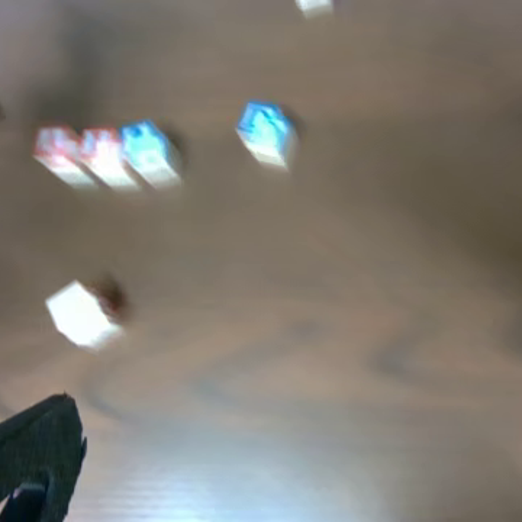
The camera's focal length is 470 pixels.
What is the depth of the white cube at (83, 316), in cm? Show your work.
Actual size ≈ 4.0 cm
Endpoints: (61, 332), (103, 304)
Apparent size = √((103 − 61)² + (332 − 304)²) = 50 px
Depth = focal length × actual size / apparent size = 470 × 4.0 / 50 = 37.6 cm
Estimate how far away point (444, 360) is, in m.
0.340
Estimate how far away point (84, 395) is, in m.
0.377
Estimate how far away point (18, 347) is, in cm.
39.9
